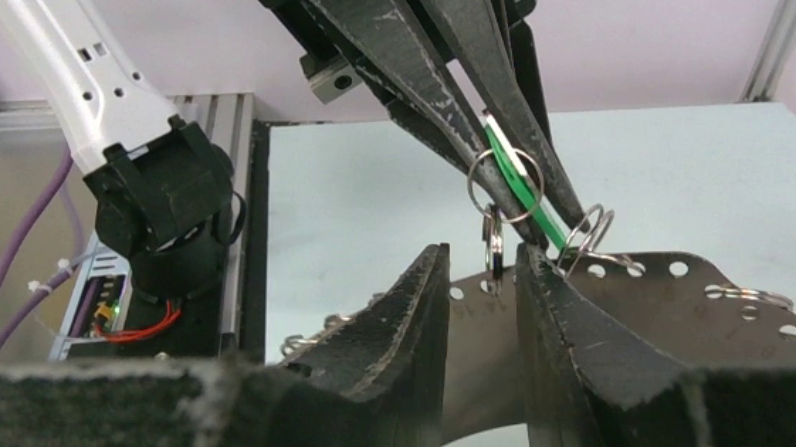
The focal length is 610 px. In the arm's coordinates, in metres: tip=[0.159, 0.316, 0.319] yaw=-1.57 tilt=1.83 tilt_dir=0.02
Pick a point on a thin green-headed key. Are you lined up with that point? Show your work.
Thin green-headed key: pixel (508, 168)
Spot straight below the gripper: below the picture
Offset right in the picture ≈ 0.005 m
Offset up in the picture ≈ 0.012 m
Picture right, in the arm's axes = (cos(yaw), sin(yaw)) = (cos(-1.57), sin(-1.57)) = (0.001, -1.000)
Picture up, in the arm's axes = (-sin(yaw), cos(yaw)) = (1.000, 0.001)
Move = offset right × picture right + offset up × picture up = 0.005 × (0.001, -1.000) + 0.012 × (1.000, 0.001) = (0.012, -0.005) m
Goal = tip + move = (0.159, 0.316) + (0.012, -0.005) = (0.171, 0.311) m
Length of the move = √(0.012² + (-0.005)²) = 0.013 m
Lined up (within 0.02 m)? 0.013 < 0.02, so yes
